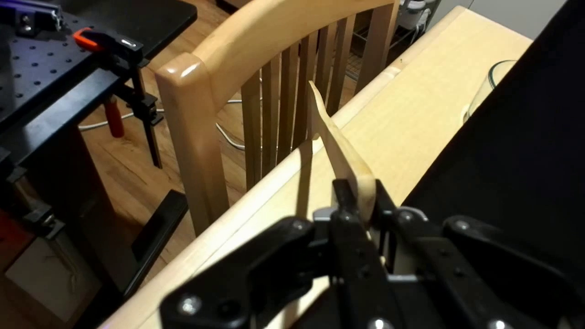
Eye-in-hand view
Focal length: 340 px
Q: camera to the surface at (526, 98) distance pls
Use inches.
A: 7.9 in.
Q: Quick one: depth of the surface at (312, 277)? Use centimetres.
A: 12.5 cm.
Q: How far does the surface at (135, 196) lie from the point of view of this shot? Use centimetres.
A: 121.7 cm.
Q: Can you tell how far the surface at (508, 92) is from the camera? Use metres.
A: 0.209 m.
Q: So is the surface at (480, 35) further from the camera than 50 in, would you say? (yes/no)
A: No.
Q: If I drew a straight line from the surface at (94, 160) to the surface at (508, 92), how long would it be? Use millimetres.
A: 1401 mm.
